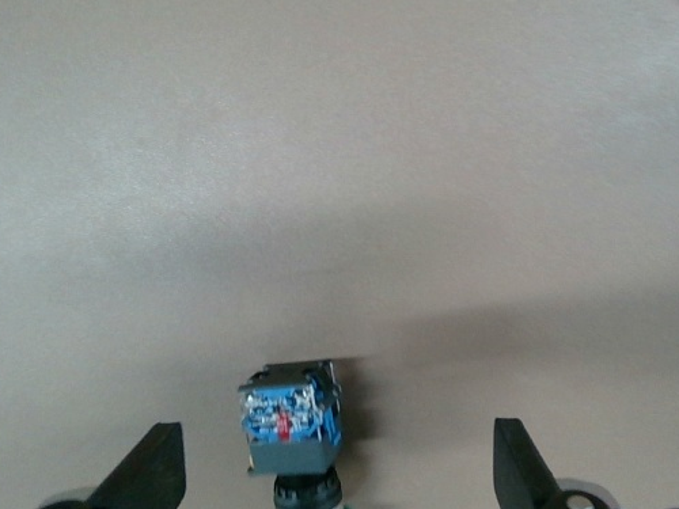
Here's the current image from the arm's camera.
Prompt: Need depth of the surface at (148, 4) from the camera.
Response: 228 millimeters.

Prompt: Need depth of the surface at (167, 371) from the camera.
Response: 263 millimeters.

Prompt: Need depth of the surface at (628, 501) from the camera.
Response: 218 millimeters.

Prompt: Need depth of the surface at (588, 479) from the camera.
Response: 220 millimeters.

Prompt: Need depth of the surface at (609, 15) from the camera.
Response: 184 millimeters.

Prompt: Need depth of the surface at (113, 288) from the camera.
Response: 261 millimeters.

